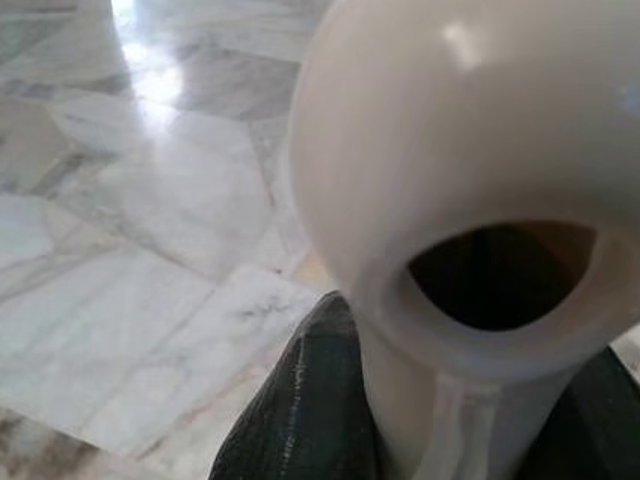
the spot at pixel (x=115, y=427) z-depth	93.6 cm
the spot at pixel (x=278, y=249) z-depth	117.4 cm
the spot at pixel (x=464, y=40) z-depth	5.8 cm
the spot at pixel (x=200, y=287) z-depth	111.8 cm
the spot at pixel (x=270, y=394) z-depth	7.0 cm
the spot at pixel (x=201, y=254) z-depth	117.6 cm
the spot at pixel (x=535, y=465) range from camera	6.8 cm
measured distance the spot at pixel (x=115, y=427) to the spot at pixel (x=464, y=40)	98.0 cm
